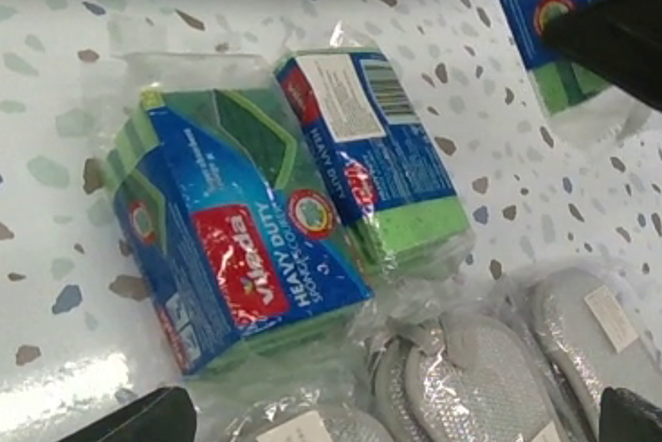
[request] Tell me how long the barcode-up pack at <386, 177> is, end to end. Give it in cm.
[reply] 12.6cm
